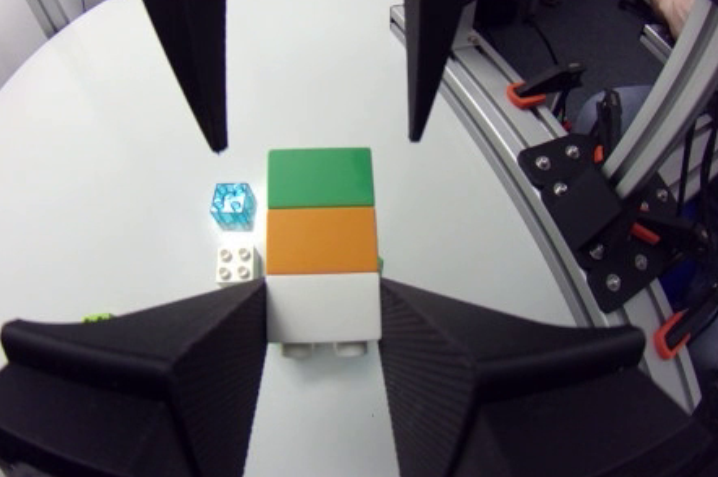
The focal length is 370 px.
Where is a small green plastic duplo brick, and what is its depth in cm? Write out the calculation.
Position in the image: (322, 177)
Edges: (268, 179), (372, 176)
Apparent size = √((372 - 268)² + (179 - 176)²) = 104 px
Real size ≈ 3.0 cm
Distance from the camera = focal length × real size / apparent size = 370 × 3.0 / 104 = 10.7 cm
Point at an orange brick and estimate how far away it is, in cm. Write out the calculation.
Position in the image: (322, 239)
Edges: (267, 240), (376, 240)
Apparent size = 376 - 267 = 109 px
Real size ≈ 3.0 cm
Distance from the camera = focal length × real size / apparent size = 370 × 3.0 / 109 = 10.2 cm
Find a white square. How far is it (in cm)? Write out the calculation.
Position in the image: (322, 305)
Edges: (322, 275), (324, 342)
Apparent size = √((324 - 322)² + (342 - 275)²) = 67 px
Real size ≈ 1.8 cm
Distance from the camera = focal length × real size / apparent size = 370 × 1.8 / 67 = 9.9 cm
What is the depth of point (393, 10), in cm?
43.5
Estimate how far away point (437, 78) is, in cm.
11.3
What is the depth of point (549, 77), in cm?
30.5
